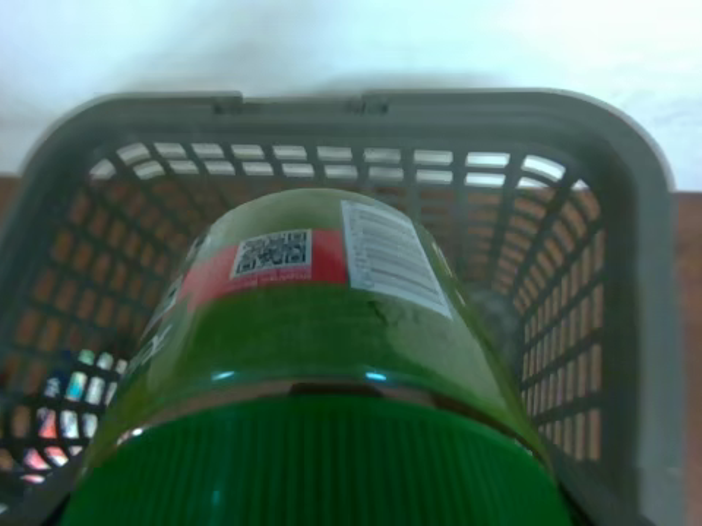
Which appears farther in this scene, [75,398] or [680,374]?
[75,398]

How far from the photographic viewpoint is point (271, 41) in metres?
0.424

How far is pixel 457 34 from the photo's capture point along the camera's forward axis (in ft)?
1.282

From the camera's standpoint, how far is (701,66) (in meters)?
0.389

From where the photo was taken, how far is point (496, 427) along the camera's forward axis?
0.200 ft

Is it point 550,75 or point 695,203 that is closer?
point 550,75

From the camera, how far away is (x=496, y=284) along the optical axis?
49.8 cm

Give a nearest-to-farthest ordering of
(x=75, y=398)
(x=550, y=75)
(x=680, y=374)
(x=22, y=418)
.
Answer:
(x=680, y=374) → (x=22, y=418) → (x=75, y=398) → (x=550, y=75)

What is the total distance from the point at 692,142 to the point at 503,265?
0.215 m

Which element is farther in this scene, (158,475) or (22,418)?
(22,418)

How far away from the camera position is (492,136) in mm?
312

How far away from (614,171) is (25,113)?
673mm

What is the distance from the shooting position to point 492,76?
1.402 ft

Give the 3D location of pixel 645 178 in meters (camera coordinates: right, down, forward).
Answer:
(0.155, -0.044, 0.258)

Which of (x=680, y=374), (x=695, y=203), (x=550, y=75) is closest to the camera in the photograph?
(x=680, y=374)

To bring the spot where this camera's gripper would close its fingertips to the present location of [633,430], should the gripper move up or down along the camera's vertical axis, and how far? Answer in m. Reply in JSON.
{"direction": "down", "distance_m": 0.040}

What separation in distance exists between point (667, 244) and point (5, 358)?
0.426m

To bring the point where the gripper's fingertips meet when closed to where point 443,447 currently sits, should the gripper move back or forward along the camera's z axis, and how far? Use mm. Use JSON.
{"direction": "back", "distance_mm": 42}

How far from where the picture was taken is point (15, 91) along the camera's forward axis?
551 mm

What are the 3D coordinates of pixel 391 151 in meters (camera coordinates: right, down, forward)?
(0.028, -0.081, 0.345)

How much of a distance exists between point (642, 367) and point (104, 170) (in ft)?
1.361

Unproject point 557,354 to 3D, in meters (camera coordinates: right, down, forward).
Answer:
(0.149, 0.066, 0.351)

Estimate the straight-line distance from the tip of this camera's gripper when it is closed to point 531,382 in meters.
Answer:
0.363

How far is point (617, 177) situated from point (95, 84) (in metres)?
0.525

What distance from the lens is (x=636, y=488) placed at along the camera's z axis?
0.208 meters

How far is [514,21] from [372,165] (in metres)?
0.159

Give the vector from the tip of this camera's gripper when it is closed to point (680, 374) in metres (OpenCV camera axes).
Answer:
(0.154, 0.016, 0.126)
